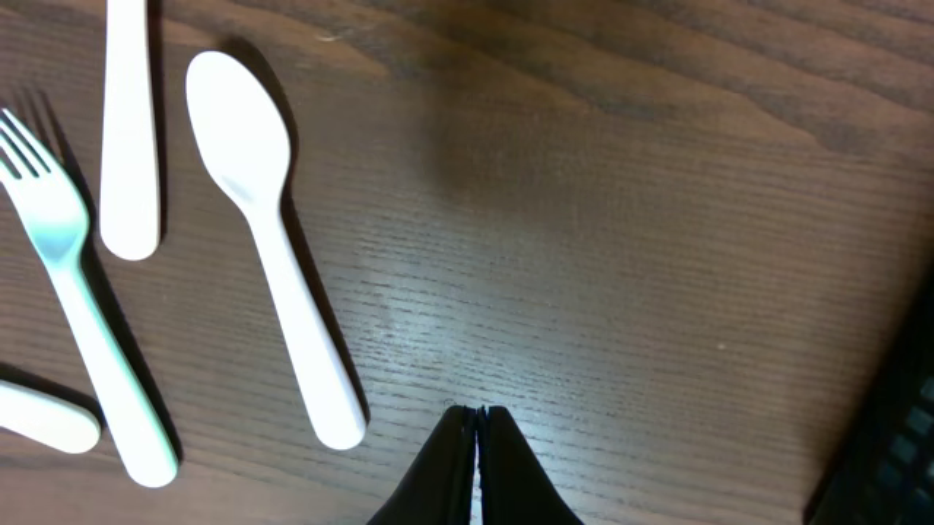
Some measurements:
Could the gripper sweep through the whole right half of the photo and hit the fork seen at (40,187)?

No

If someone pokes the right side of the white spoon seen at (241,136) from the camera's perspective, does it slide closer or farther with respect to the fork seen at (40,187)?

Closer

